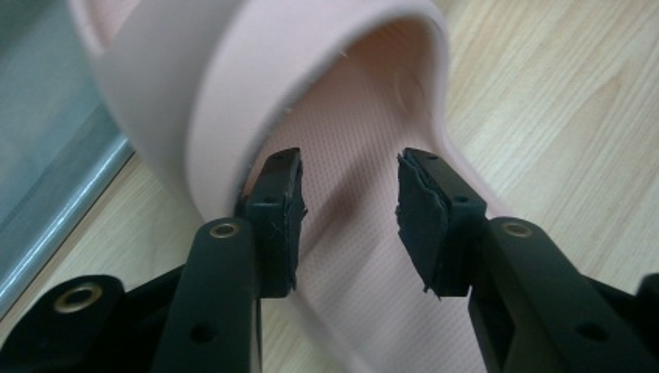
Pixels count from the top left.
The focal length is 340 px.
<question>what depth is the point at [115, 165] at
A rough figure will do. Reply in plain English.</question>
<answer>It's about 0.15 meters away.</answer>
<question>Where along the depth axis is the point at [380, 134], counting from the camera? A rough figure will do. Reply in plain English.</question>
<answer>Maybe 0.16 meters.</answer>
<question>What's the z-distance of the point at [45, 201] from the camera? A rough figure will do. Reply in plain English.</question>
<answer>That's 0.15 meters.</answer>
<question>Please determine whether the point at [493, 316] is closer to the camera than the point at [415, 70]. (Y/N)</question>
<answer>Y</answer>
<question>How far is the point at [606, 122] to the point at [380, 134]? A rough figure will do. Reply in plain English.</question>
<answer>Straight line: 0.11 meters.</answer>
